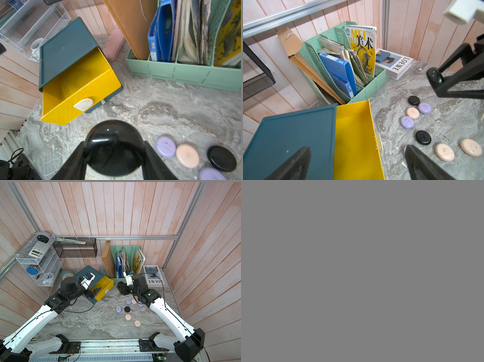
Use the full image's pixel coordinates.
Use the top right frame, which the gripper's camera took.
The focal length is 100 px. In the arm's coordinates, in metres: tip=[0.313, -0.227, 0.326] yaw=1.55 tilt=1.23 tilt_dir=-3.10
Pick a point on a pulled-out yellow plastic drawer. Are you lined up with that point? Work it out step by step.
Pulled-out yellow plastic drawer: at (353, 124)
Going straight down, the gripper lands at: (371, 173)
Gap right in the image ≈ -0.038 m
Gap up in the image ≈ 0.102 m
Image right, in the arm's axes = (cos(yaw), sin(yaw)) = (cos(1.55), sin(1.55)) = (0.021, 1.000)
Image up, in the arm's axes = (-sin(yaw), cos(yaw)) = (-1.000, 0.021)
Move = gap right × image right + gap up × image up = -0.038 × (0.021, 1.000) + 0.102 × (-1.000, 0.021) = (-0.103, -0.036) m
Target = tip + move = (0.313, -0.227) + (-0.103, -0.036) = (0.210, -0.263) m
Length of the move = √((-0.103)² + (-0.036)²) = 0.109 m
Lined up (within 0.02 m)? 0.109 ≥ 0.02, so no
